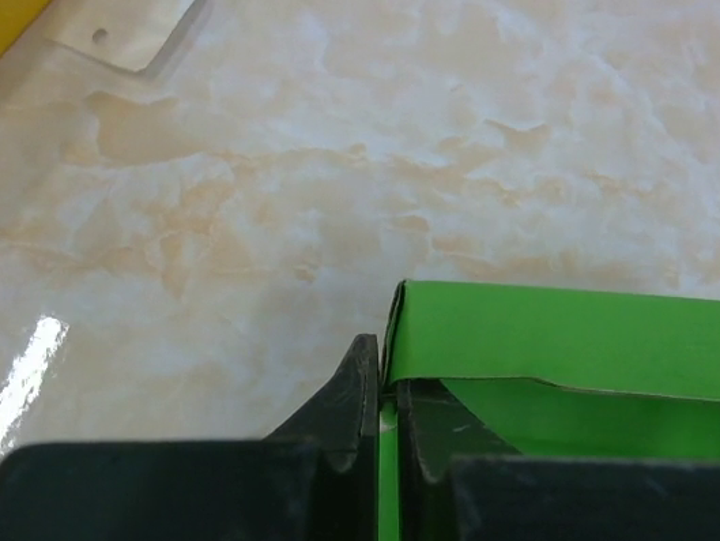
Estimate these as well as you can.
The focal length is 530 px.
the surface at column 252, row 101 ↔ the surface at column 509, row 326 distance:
14 centimetres
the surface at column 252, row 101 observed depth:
20 centimetres
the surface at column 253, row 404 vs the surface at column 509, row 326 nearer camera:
the surface at column 509, row 326
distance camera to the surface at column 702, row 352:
10 centimetres
